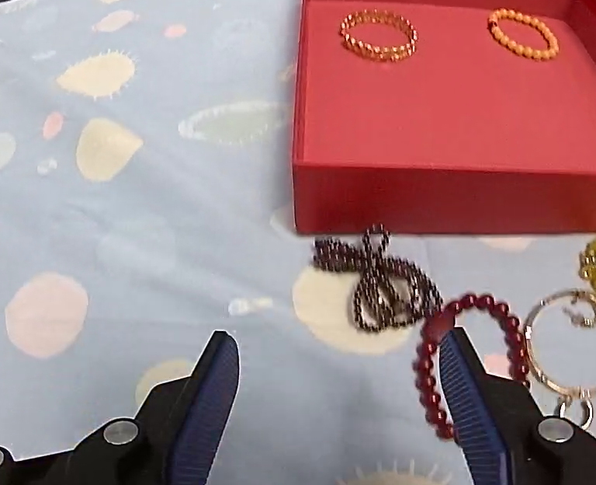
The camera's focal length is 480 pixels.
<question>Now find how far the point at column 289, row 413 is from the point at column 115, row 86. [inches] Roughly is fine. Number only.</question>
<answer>10</answer>
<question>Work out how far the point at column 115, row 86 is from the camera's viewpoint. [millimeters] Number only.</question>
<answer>308</answer>
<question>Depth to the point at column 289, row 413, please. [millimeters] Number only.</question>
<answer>184</answer>
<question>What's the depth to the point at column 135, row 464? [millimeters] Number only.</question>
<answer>73</answer>
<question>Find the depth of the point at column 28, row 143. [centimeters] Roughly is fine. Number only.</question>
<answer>28</answer>
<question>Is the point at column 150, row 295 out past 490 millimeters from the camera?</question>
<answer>No.</answer>
